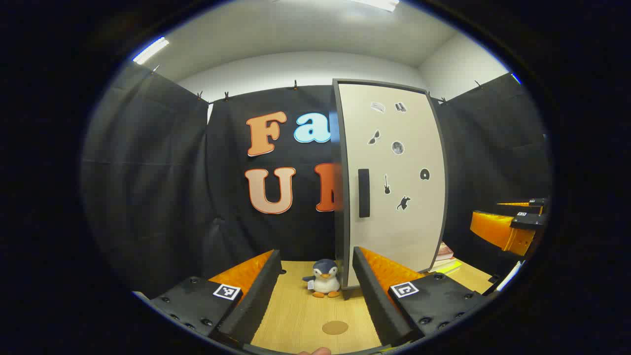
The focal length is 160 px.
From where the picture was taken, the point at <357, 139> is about 452 millimeters away.
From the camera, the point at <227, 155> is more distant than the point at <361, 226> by 546 millimeters.
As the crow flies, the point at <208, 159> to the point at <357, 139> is 1025 millimeters.
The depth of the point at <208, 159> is 939 millimeters.
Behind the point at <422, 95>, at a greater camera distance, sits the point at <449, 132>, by 531 millimeters.
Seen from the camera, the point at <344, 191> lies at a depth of 457 millimeters.
